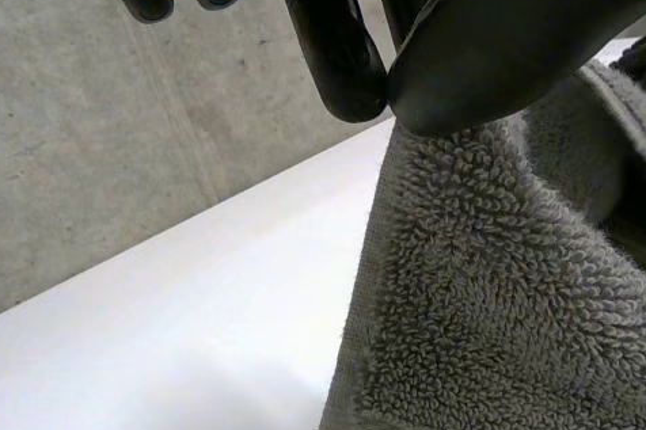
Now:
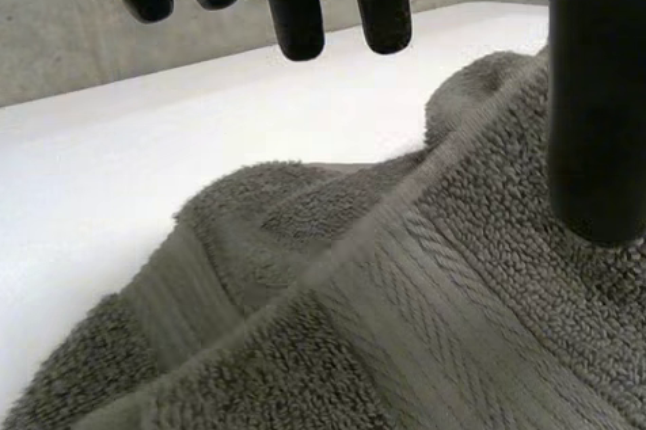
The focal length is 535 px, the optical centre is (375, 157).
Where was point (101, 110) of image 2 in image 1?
[219, 238]
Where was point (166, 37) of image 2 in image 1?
[255, 152]
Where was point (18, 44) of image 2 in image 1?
[134, 188]
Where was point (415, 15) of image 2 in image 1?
hidden
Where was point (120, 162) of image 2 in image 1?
[259, 295]
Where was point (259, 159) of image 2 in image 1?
hidden
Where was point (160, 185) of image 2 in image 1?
[307, 317]
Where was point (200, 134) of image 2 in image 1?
[323, 253]
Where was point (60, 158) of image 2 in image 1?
[202, 298]
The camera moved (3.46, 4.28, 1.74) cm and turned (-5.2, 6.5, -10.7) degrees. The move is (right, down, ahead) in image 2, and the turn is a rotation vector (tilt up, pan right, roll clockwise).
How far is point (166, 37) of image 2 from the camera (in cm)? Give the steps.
Same point in image 1: (255, 152)
Lens distortion: small
With the camera's turn undone = (255, 152) rotated by (5.2, -6.5, 10.7) degrees = (196, 74)
Disparity in y = 74 - 37 = 37 px
Pixels from centre = 74 - 157 = -83 px
Depth = (focal length * move down - pixels from centre * move ahead) / disparity = (535 * 4.28 - (-83) * 1.74) / 37 = (2289.8 - (-144.42)) / 37 = 2434.22 / 37 = 65.8 cm
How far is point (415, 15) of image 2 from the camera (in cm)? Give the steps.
Same point in image 1: hidden, so can't triangulate
Depth ~ 88.6 cm
